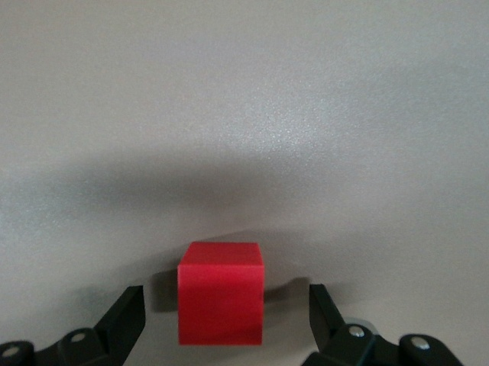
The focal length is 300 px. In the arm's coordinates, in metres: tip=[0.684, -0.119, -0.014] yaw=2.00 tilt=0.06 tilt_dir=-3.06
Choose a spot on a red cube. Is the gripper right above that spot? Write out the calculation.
Red cube: pixel (221, 274)
Spot straight below the gripper: (226, 291)
Error right in the image: about 0.000 m
Error up in the image: about 0.023 m
Image right, in the arm's axes = (cos(yaw), sin(yaw)) = (cos(2.00), sin(2.00)) = (-0.416, 0.909)
Image up, in the arm's axes = (-sin(yaw), cos(yaw)) = (-0.909, -0.416)
Move = error right * image right + error up * image up = 0.000 * (-0.416, 0.909) + 0.023 * (-0.909, -0.416) = (-0.021, -0.010) m
Goal = tip + move = (0.684, -0.119) + (-0.021, -0.010) = (0.663, -0.129) m
Distance to move = sqrt((-0.021)^2 + (-0.010)^2) = 0.023 m
Lined up (within 0.02 m)? 0.023 >= 0.02, so no
